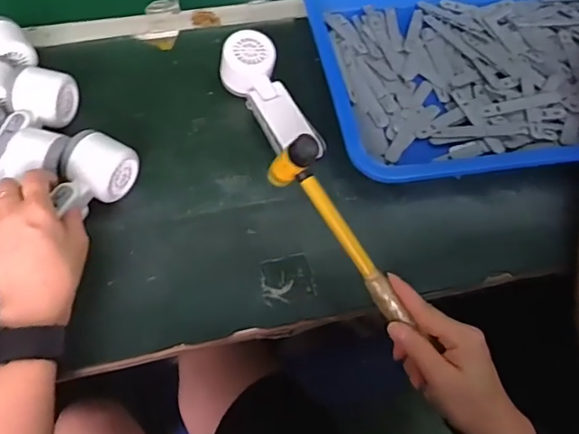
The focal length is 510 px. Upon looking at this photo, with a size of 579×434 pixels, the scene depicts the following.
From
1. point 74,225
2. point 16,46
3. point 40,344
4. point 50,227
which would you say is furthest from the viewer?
point 16,46

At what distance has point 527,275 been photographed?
0.51 m

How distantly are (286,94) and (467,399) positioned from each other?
14.07 inches

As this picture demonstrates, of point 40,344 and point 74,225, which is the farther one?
point 74,225

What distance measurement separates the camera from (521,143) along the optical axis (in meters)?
0.58

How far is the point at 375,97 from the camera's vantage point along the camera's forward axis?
60.1 cm

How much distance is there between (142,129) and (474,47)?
426mm

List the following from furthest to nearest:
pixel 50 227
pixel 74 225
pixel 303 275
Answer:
pixel 303 275
pixel 74 225
pixel 50 227

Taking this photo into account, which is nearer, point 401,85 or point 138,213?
point 138,213

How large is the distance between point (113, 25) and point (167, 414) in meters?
0.53

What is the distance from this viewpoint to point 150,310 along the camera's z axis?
468mm

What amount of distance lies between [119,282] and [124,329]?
0.05 m

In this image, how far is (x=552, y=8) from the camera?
71.0 cm

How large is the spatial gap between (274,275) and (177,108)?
9.16 inches

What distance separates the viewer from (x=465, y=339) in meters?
0.40

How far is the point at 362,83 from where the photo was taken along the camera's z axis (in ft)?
2.00

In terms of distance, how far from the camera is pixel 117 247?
0.49 meters

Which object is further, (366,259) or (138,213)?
(138,213)

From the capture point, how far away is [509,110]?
599 mm

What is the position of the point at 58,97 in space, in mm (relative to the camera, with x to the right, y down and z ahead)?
(-243, -126, 532)

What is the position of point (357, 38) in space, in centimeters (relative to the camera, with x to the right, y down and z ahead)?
(8.5, -22.5, 65.1)

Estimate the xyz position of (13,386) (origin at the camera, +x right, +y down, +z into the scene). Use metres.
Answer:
(-0.195, 0.120, 0.355)

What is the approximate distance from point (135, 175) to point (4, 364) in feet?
0.72
